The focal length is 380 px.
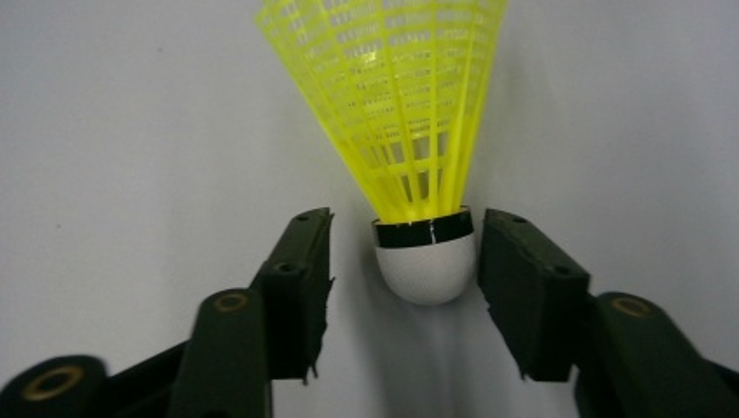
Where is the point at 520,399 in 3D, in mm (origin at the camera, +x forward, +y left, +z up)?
(103, -42, -52)

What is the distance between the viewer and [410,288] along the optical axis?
104 mm

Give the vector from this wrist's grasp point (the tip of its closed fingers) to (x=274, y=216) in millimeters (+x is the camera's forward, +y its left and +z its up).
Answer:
(9, 39, 6)

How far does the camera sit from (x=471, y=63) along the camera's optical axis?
88 mm

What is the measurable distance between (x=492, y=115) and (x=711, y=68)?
0.067 meters

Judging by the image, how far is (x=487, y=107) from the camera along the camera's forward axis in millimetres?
121

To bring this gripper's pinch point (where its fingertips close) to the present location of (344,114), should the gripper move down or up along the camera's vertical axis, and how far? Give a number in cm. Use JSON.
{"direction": "up", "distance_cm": 3.3}

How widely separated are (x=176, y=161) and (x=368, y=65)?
7.9 cm

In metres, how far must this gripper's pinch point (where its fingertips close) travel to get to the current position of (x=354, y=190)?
0.021

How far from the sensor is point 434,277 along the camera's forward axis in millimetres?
96

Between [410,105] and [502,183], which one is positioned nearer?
[410,105]

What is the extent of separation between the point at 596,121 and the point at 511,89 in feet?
0.090

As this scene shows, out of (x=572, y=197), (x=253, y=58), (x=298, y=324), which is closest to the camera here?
(x=298, y=324)

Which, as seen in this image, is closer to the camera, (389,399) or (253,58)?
(389,399)

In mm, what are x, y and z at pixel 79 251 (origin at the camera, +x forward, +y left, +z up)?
(128, 98, -14)

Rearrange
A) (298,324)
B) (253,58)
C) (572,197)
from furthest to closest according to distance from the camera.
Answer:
(253,58) > (572,197) > (298,324)

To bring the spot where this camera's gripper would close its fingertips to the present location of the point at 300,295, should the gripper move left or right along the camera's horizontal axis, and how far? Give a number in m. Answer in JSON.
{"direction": "left", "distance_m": 0.021}

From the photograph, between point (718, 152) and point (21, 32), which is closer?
point (718, 152)

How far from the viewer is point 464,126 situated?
3.29 inches

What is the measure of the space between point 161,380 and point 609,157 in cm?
12.6

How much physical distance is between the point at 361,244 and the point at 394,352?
33 millimetres

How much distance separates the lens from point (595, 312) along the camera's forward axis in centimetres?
6.3

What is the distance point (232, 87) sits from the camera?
0.435 feet

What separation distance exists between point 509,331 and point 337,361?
0.054 meters

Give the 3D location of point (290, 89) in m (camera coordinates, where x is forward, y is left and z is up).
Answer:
(0.130, 0.027, 0.041)

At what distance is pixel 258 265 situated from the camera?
0.119 metres

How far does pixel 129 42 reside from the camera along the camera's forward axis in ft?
0.464
